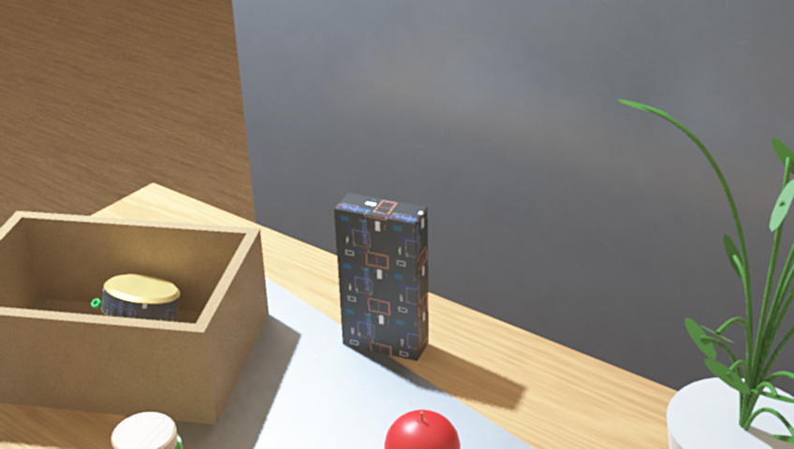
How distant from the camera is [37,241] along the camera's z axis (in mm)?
1262

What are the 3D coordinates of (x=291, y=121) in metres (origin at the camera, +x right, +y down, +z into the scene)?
(-0.163, -0.160, 1.638)

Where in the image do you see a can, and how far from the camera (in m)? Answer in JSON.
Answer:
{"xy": [140, 298], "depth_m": 1.172}

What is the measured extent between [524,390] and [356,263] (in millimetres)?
228

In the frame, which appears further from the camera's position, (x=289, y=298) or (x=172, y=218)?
(x=172, y=218)

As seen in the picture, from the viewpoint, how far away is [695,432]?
910 mm

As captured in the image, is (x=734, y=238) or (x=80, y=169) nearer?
(x=734, y=238)

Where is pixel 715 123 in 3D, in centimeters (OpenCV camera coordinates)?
(36.2, -11.5, 120.4)

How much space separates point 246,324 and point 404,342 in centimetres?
17.8

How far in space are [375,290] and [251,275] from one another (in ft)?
0.475

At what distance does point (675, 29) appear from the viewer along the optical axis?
3.886ft

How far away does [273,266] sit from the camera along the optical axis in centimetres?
136.4

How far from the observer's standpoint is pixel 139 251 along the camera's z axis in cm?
124.3

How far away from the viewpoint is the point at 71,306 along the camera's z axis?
1.291 m

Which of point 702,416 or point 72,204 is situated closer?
point 702,416

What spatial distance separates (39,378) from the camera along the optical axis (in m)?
1.115

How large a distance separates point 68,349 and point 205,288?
20.8 centimetres

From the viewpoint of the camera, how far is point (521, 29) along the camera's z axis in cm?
130.9
